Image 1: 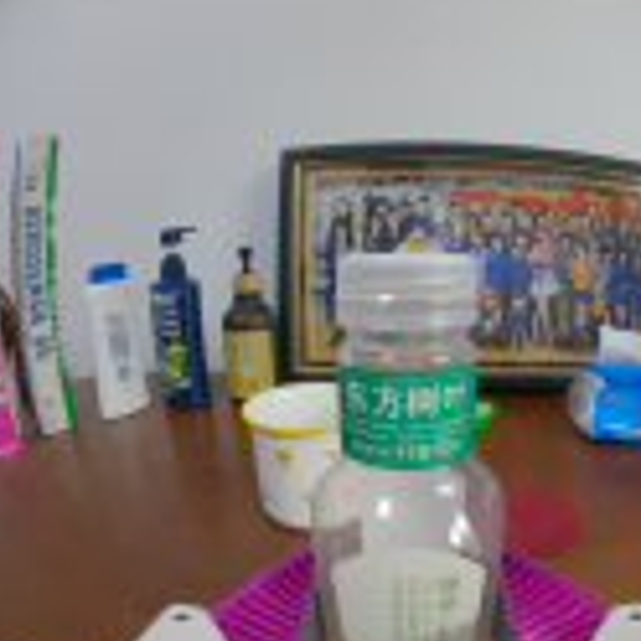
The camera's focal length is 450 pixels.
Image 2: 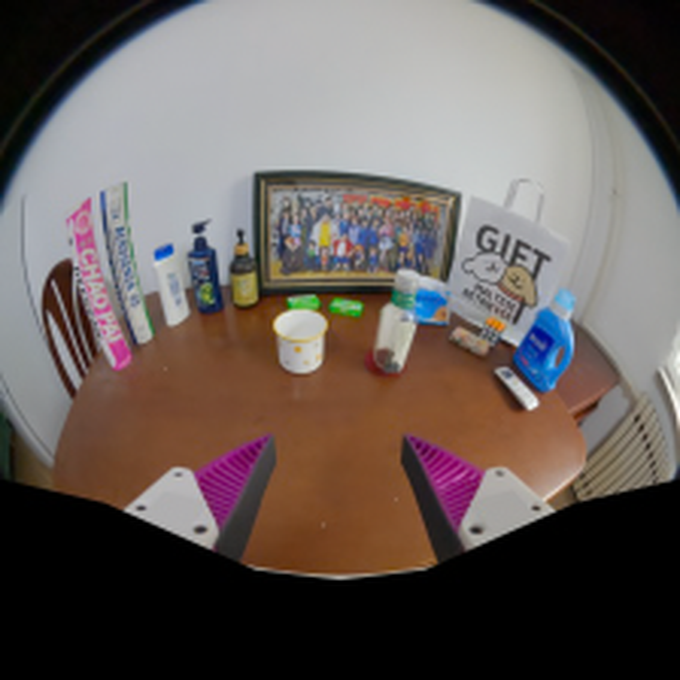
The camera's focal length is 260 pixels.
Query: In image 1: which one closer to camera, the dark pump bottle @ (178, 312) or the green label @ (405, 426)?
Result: the green label
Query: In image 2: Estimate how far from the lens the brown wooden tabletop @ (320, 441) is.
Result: 38.5 centimeters
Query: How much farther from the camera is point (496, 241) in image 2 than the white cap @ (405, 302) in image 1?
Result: 46.4 centimeters
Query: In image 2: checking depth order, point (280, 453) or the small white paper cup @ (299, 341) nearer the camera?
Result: point (280, 453)
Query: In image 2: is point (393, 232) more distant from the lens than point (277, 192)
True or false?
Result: true
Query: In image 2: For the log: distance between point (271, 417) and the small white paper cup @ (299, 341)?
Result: 13.4 centimeters
